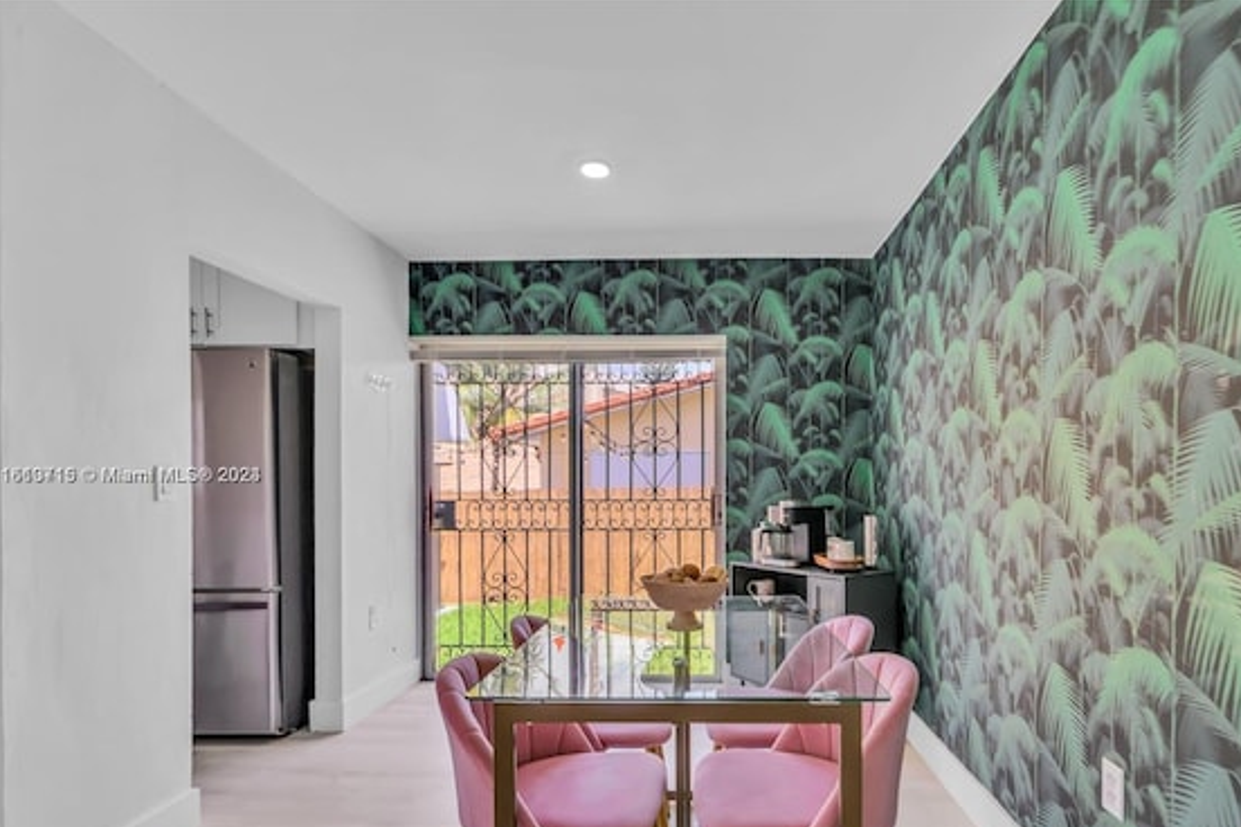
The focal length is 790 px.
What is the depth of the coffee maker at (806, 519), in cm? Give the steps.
Endpoints: (805, 502), (805, 561)
Physical size ≈ 33.3 cm
Size in the image = 561 − 502 = 59 px
Distance from the camera = focal length × physical size ÷ size in the image = 790 × 33.3 ÷ 59 = 445.9 cm
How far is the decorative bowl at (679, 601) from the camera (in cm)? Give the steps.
Endpoints: (642, 584), (725, 590)
Physical size ≈ 24.2 cm
Size in the image = √((725 − 642)² + (590 − 584)²) = 83 px
Distance from the camera = focal length × physical size ÷ size in the image = 790 × 24.2 ÷ 83 = 230.3 cm
